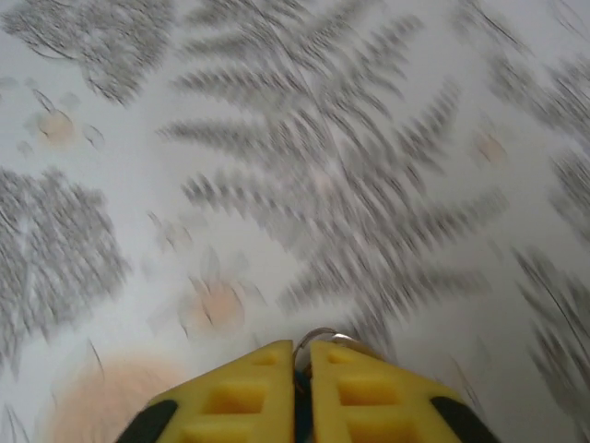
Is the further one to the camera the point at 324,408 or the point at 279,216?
the point at 279,216

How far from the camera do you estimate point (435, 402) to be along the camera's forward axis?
61 mm

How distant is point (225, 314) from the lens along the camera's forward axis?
0.334 feet

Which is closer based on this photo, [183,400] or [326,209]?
[183,400]

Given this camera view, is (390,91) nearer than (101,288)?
No

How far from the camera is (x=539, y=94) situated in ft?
0.41

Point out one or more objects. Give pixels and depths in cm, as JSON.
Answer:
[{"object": "desk", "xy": [323, 138], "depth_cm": 11.8}]

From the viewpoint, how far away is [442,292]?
0.11m

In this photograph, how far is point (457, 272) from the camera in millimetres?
107

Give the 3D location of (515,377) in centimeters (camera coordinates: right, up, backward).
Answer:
(6.1, -4.4, -10.0)

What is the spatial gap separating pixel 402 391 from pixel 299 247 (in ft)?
0.17

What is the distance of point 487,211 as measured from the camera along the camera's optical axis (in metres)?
0.11

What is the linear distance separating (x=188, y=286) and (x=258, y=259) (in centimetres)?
2.1

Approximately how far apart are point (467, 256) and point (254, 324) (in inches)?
2.63

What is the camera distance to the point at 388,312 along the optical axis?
0.339 ft

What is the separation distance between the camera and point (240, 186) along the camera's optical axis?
112 millimetres

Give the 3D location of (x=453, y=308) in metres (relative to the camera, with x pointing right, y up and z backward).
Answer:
(0.045, -0.025, -0.104)

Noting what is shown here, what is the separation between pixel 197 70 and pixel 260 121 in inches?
1.16
